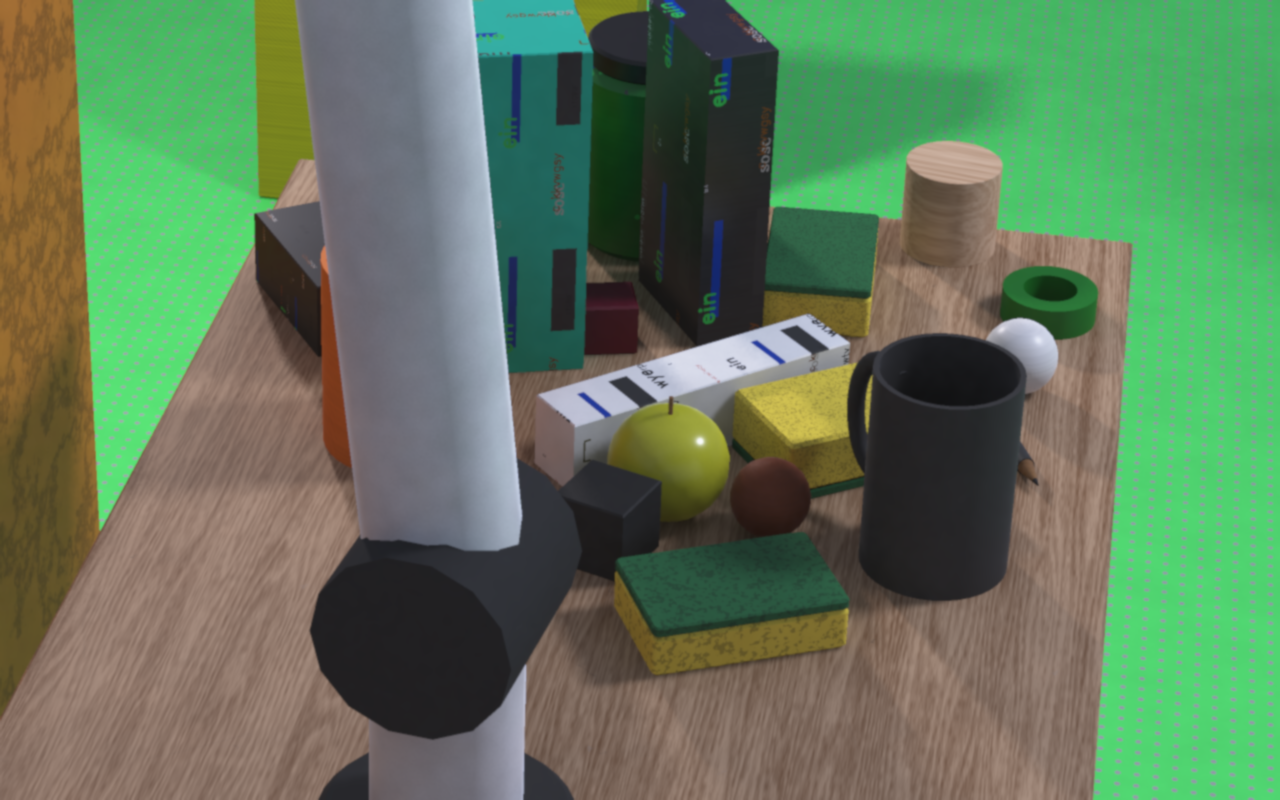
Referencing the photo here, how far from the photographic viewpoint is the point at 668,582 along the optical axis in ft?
5.83

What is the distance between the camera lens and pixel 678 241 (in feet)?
6.70

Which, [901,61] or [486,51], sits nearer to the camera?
[486,51]

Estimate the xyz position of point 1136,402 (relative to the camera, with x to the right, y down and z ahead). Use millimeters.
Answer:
(516, 3, 3677)

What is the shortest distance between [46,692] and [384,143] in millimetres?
449

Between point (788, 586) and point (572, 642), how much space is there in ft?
0.37

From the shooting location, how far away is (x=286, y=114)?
3.95 m

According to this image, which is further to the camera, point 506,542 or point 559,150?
point 559,150

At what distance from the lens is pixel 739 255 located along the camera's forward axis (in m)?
2.02

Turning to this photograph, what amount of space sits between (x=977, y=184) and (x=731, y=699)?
1.605 feet

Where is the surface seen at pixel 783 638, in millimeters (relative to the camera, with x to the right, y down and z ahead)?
(72, 119, 1768)

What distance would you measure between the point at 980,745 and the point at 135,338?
213.4 cm

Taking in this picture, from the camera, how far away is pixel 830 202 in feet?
13.28

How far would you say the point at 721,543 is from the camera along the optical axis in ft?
5.94

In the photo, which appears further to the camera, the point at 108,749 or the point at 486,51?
the point at 486,51

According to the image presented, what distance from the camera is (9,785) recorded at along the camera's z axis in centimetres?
166.1

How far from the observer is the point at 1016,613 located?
181.7 centimetres
